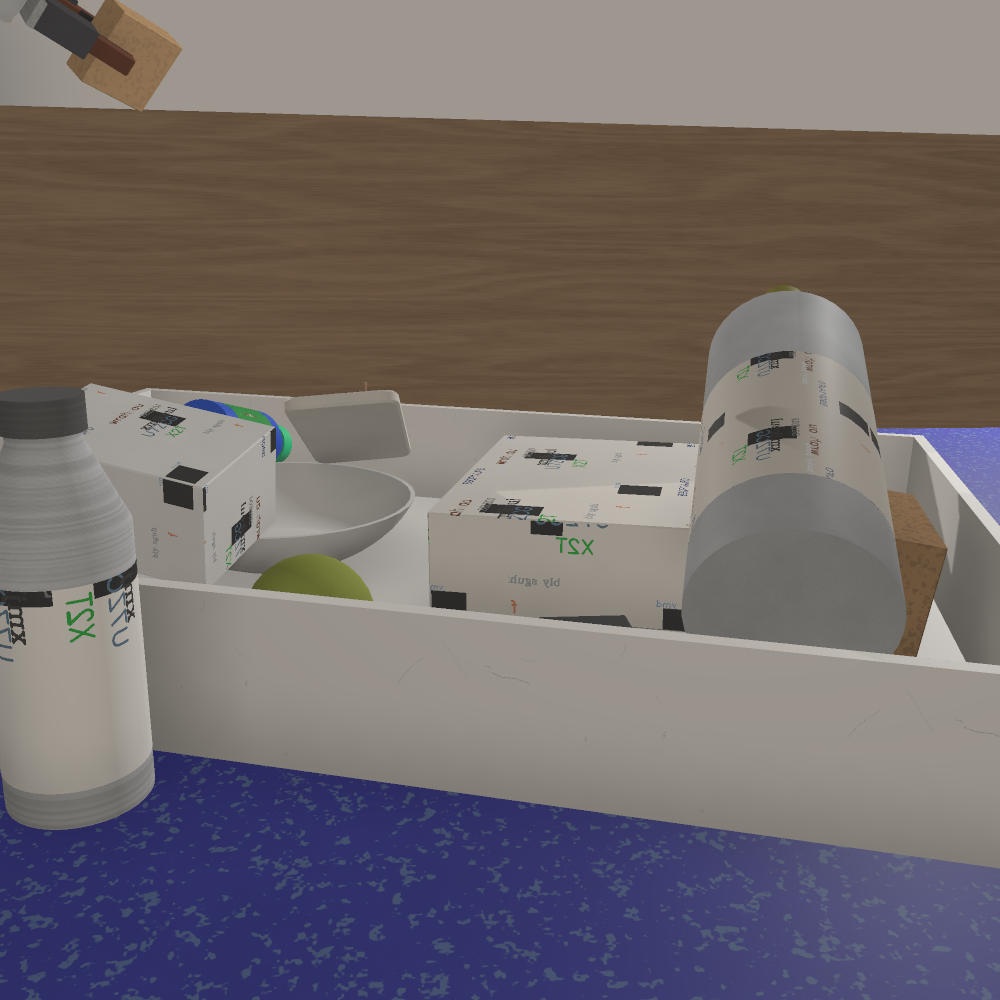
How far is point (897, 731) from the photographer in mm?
358

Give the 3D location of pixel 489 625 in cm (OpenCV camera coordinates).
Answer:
(-0.4, 4.7, 38.1)

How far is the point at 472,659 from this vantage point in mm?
387

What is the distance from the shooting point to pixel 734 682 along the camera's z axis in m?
0.366

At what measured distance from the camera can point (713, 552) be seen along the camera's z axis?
403mm

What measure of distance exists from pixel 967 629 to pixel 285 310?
82.1cm

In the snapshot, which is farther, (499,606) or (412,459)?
(412,459)

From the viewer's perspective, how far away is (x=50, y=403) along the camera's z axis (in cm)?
34.6

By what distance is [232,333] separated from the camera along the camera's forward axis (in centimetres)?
113.0

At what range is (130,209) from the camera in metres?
1.081

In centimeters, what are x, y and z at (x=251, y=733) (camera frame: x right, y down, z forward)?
(-10.2, 9.6, 41.8)

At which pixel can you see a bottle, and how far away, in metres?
[67, 623], 0.355 metres

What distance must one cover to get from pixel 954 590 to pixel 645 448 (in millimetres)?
227

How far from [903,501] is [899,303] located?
0.744 metres

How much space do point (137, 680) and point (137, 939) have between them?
0.320 feet

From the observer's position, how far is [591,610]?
0.553 metres

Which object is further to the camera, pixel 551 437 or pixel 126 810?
pixel 551 437
